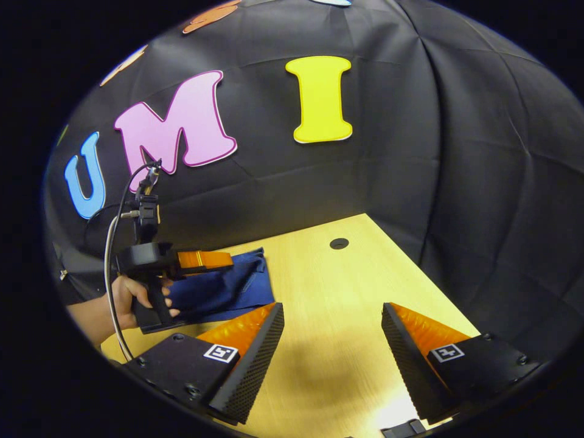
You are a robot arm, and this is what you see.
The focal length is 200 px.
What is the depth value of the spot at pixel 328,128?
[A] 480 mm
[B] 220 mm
A
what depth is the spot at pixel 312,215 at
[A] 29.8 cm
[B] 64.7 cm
B
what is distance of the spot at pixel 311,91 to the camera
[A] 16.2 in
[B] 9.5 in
A
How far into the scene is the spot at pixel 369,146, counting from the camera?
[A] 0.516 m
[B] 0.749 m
A
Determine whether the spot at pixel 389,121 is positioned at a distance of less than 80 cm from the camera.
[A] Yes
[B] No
A
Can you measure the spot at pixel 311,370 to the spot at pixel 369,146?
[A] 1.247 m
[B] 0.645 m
B
